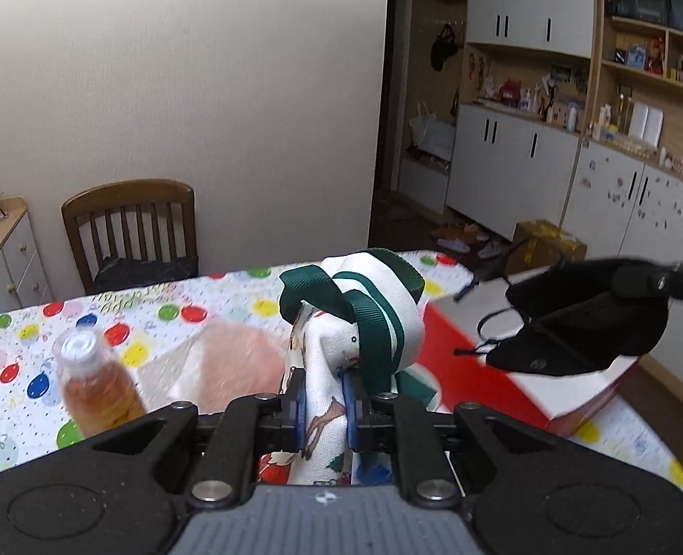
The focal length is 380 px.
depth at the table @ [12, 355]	15.8 inches.
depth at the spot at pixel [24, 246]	32.2 inches.
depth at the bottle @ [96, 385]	8.6 inches.
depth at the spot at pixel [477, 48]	85.1 inches.
